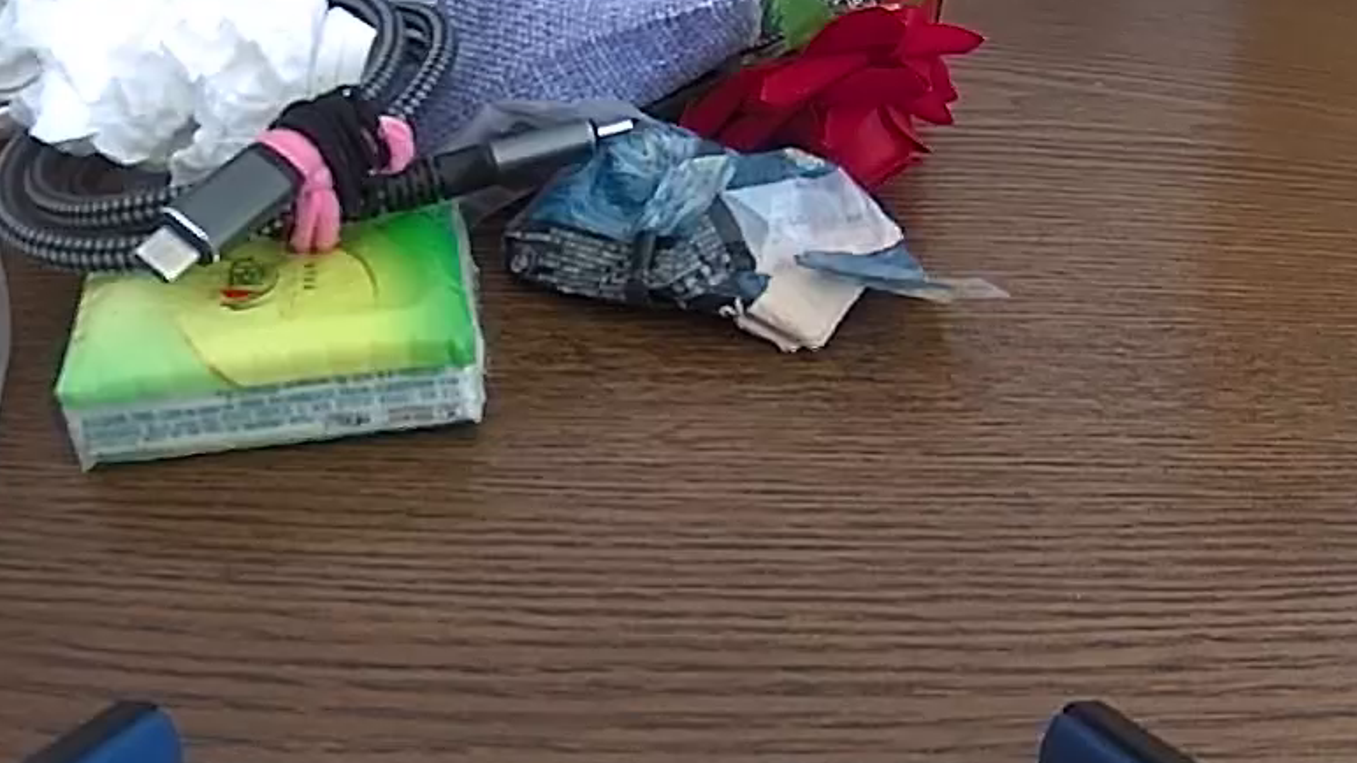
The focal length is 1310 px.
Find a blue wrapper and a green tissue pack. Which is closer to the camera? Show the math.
Blue wrapper: pixel (684, 232), depth ≈ 22.1 cm
Green tissue pack: pixel (278, 338), depth ≈ 18.9 cm
Compare the depths: 18.9 < 22.1
Answer: green tissue pack
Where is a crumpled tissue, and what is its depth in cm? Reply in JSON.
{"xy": [166, 60], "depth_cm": 21.6}
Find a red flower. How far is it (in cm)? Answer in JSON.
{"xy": [860, 83], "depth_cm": 23.2}
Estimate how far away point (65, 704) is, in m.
0.16
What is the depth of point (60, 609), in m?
0.17
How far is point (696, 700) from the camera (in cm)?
16.4
